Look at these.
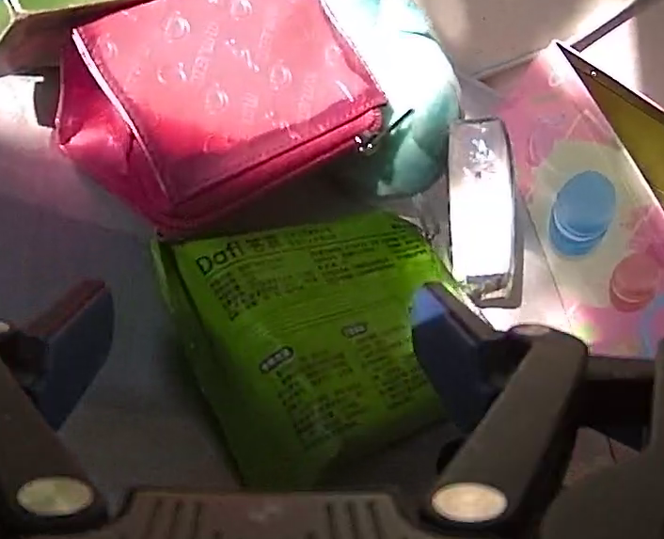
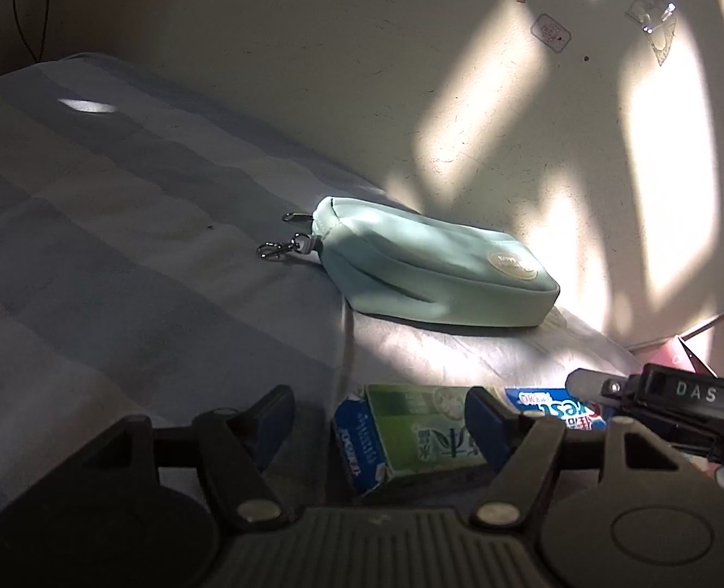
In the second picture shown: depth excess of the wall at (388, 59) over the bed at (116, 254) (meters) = 0.141
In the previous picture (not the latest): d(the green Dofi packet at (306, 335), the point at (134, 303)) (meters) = 0.052
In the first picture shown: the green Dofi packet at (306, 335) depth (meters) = 0.186
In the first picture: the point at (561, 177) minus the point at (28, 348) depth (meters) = 0.269
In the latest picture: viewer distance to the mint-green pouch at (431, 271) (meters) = 0.231
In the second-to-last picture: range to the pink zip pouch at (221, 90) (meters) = 0.196
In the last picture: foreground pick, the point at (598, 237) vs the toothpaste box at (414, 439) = toothpaste box at (414, 439)
